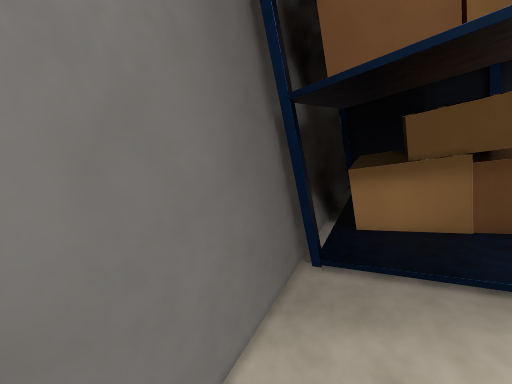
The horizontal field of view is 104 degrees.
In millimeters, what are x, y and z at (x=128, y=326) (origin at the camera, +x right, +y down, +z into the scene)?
(-270, 285, 426)

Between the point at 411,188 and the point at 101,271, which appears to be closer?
the point at 101,271

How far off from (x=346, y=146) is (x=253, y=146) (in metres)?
1.438

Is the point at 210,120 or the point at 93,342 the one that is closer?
the point at 93,342

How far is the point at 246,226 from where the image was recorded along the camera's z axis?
770 millimetres

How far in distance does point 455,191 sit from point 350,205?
2.431 ft

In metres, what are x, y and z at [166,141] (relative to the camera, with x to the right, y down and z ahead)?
(-0.234, -0.132, 0.527)

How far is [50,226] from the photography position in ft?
1.124

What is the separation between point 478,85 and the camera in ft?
4.623

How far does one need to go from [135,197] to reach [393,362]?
32.39 inches

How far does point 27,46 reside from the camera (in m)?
0.336

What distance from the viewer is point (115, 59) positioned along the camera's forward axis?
442mm

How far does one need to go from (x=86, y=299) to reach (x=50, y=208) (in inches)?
7.01

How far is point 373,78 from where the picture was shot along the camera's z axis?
0.847 m

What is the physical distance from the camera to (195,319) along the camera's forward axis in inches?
22.03

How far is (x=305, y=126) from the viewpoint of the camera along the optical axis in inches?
53.22

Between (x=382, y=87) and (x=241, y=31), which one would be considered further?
(x=382, y=87)

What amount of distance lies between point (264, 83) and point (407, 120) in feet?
2.336

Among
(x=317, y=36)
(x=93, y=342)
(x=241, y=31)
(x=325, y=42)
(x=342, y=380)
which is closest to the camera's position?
(x=93, y=342)

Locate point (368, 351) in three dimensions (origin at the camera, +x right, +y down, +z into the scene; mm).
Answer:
(343, 487, 614)

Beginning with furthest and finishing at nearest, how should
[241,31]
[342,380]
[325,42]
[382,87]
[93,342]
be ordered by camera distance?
[382,87]
[325,42]
[241,31]
[342,380]
[93,342]

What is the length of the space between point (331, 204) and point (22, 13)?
1776 millimetres

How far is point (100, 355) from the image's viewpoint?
0.385 metres
